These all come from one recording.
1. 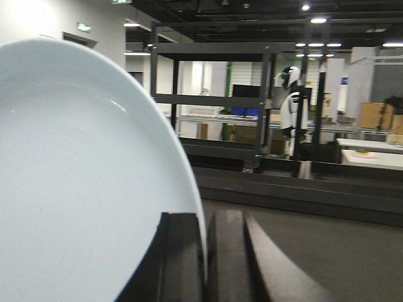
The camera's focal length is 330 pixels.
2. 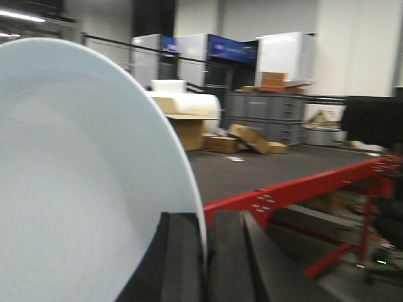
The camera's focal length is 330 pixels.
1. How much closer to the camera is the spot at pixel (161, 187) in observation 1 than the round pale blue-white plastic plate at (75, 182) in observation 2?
24 mm
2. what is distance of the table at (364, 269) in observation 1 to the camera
about 754 mm
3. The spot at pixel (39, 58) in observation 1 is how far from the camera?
about 155 mm
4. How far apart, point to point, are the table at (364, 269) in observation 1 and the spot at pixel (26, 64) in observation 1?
about 804 mm
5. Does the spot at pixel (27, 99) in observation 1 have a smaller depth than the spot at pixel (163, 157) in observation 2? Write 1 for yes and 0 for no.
0
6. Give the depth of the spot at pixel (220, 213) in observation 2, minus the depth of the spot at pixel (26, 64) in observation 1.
-47 mm
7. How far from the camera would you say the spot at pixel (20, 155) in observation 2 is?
about 178 mm
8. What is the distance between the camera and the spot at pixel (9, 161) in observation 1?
about 166 mm
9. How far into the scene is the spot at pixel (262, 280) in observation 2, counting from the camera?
about 80 mm
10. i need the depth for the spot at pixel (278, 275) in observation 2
about 82 mm
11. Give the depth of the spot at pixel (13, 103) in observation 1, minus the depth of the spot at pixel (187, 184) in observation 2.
40 mm
